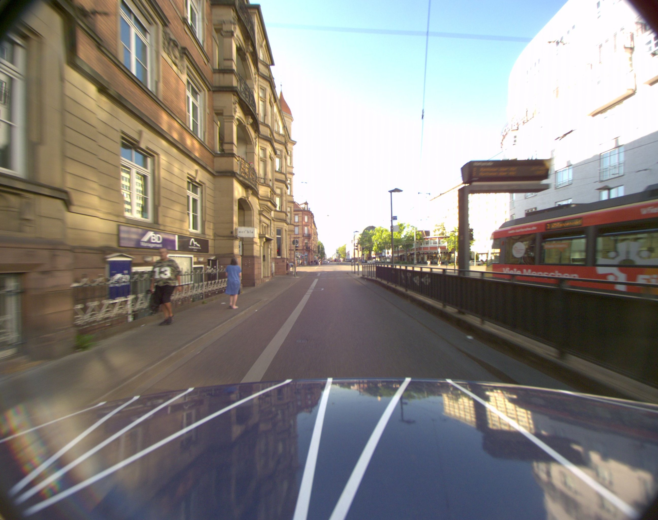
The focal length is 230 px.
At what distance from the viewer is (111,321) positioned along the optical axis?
464 centimetres

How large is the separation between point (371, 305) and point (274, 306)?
369 centimetres

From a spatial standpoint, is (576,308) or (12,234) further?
(576,308)

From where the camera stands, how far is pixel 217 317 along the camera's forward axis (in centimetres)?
666

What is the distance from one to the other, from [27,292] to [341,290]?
1038cm

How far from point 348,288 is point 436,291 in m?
7.21

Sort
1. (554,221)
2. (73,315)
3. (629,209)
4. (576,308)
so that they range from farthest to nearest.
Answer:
(554,221), (576,308), (629,209), (73,315)

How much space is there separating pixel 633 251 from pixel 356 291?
8.99m

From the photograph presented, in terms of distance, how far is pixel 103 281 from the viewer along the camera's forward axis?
5243 millimetres

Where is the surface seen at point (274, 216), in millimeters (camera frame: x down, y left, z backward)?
(-4530, 5429, -22598)

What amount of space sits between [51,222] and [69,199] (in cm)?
154

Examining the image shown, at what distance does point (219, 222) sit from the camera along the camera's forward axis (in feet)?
34.9

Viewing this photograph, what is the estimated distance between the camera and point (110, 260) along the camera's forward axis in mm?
5484

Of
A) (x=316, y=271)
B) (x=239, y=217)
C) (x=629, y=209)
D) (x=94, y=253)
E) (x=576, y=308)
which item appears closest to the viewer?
(x=94, y=253)

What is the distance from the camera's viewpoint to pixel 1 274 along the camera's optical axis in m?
2.97

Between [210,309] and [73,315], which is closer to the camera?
[73,315]

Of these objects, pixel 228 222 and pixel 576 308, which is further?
pixel 228 222

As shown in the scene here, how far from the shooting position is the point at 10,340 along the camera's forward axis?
3.19 meters

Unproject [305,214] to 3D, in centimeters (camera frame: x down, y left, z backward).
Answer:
(-1432, 757, -6963)

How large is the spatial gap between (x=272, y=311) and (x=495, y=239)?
1116 cm

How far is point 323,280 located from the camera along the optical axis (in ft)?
61.9

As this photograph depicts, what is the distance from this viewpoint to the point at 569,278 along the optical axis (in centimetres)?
777

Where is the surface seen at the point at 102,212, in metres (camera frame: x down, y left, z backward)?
(-1.18, 5.35, -5.43)
